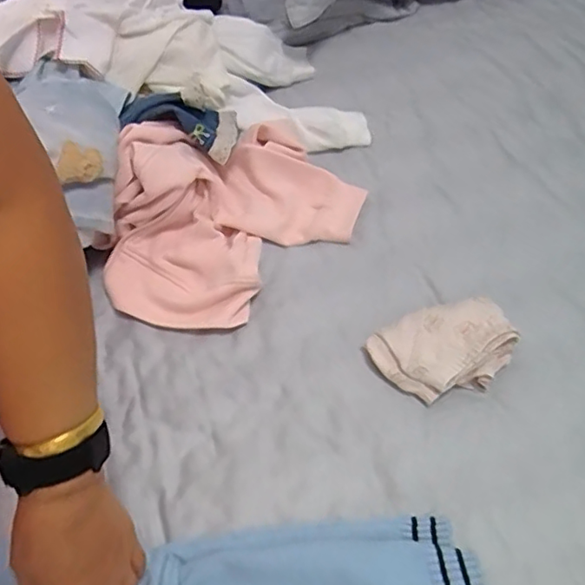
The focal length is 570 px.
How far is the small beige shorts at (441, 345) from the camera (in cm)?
57.8
